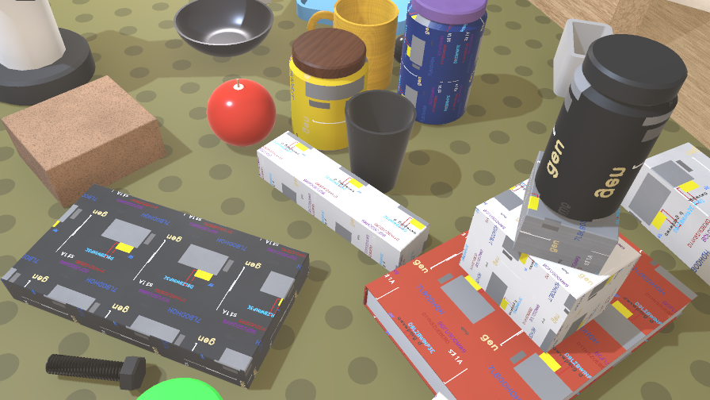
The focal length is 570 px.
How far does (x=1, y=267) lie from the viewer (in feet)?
1.773

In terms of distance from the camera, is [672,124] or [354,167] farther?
[672,124]

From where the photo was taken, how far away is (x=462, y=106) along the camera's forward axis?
70.4 cm

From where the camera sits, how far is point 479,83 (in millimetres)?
779

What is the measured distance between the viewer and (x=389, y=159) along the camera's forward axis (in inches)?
22.91

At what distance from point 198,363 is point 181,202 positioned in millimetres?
198

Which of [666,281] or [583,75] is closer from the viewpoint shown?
[583,75]

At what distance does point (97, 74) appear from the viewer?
0.755 m

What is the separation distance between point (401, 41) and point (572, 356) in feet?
1.540

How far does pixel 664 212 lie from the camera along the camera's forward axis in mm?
583

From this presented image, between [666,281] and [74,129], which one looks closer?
[666,281]

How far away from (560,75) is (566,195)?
16.35 inches

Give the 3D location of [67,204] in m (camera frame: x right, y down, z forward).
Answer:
(-0.297, 0.005, 0.594)

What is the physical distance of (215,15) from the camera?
0.835 m

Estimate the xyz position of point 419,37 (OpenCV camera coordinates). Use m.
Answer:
(0.071, -0.179, 0.633)

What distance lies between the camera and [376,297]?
50.0 cm

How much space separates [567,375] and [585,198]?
160 millimetres
